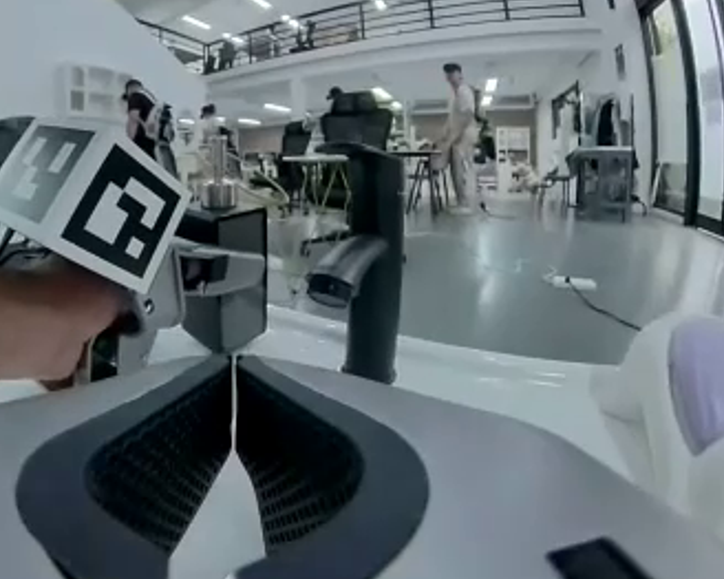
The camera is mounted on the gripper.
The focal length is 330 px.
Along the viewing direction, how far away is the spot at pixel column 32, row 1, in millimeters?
Looks like 1344 millimeters.
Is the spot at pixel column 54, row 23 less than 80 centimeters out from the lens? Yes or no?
No.
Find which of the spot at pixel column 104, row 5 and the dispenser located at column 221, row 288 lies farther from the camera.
I'd go with the spot at pixel column 104, row 5.
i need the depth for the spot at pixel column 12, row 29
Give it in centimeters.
The spot at pixel column 12, row 29 sits about 127.8 centimeters away.
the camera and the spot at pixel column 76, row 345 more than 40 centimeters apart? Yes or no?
No.
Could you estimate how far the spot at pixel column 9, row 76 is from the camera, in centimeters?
It's 144.6 centimeters away.
